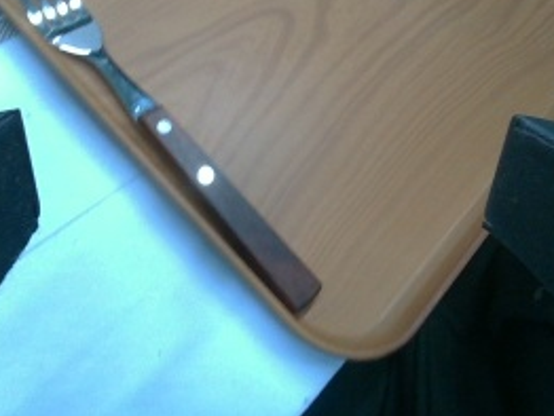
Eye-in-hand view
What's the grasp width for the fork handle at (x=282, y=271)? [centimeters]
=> 1.6 cm
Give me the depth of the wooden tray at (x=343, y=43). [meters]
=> 0.240 m or so.
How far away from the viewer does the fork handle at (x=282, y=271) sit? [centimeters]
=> Approximately 17.6 cm.
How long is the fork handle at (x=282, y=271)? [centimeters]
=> 10.2 cm, roughly.
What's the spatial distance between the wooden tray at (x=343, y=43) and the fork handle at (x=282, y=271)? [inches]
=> Looks like 5.1 in.
